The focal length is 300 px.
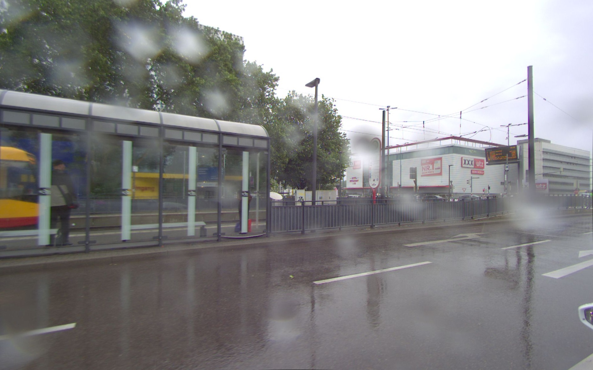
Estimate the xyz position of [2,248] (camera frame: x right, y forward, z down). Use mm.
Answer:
(-5460, 5611, 1091)

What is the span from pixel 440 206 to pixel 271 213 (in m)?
7.95

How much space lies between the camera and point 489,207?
15042 mm

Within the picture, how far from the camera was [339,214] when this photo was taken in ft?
32.4

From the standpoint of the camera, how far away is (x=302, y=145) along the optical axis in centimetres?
4253

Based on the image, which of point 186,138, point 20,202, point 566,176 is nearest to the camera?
point 186,138

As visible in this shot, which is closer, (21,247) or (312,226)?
(21,247)

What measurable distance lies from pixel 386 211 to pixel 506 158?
11.0 meters

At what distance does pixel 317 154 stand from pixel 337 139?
12.2ft

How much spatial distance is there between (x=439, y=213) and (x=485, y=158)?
8.10 metres

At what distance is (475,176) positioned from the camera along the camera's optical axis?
35.9 meters

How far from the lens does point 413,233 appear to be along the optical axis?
9.63 m

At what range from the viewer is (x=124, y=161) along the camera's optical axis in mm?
6627

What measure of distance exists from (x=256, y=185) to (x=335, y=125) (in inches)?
1511

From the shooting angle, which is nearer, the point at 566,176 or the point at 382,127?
the point at 382,127

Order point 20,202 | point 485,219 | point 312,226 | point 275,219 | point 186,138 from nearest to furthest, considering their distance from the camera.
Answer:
point 186,138 < point 275,219 < point 312,226 < point 20,202 < point 485,219

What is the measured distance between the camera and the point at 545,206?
60.7 ft

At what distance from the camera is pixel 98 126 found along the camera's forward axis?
6414mm

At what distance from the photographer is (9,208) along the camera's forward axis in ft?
34.7

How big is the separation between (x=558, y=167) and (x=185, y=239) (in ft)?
230

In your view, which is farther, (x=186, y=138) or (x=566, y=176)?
(x=566, y=176)

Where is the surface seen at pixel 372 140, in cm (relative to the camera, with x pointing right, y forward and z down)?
(269, 1103, -164)

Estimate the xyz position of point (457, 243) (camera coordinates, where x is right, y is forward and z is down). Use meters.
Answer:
(6.98, 13.37, 2.37)
